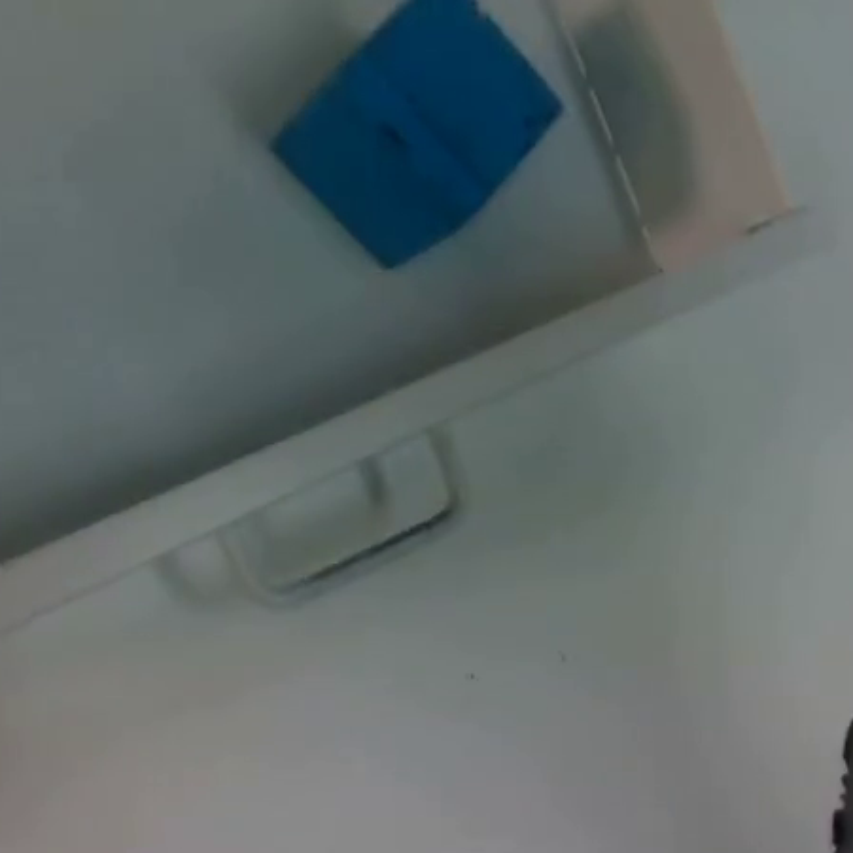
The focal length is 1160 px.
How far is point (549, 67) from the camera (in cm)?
40.1
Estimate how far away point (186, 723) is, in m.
0.30
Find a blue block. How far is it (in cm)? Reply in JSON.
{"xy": [418, 131], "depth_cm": 30.5}
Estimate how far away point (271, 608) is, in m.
0.32
